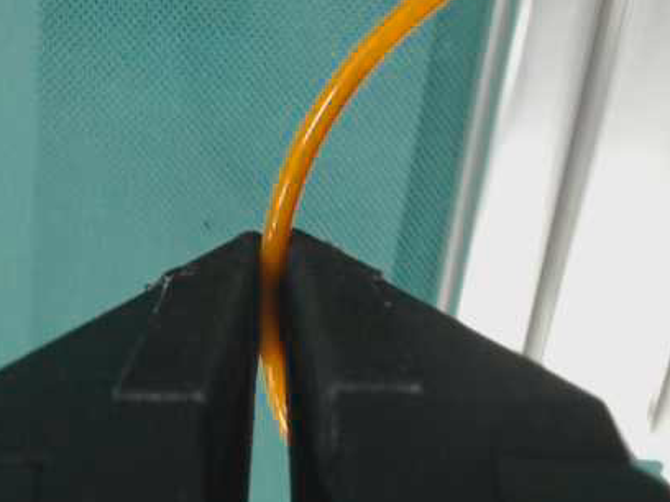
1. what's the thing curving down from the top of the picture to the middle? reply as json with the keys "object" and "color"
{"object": "thin flexible tube or cord", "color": "orange"}
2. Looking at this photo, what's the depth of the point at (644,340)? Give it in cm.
22.4 centimeters
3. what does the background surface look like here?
it's a teal surface with a fine mesh-like texture, with white strips along the right side.
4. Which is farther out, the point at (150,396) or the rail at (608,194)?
the rail at (608,194)
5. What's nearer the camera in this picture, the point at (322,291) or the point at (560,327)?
the point at (322,291)
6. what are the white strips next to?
the teal textured surface
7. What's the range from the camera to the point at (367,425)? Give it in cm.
8.3 centimeters
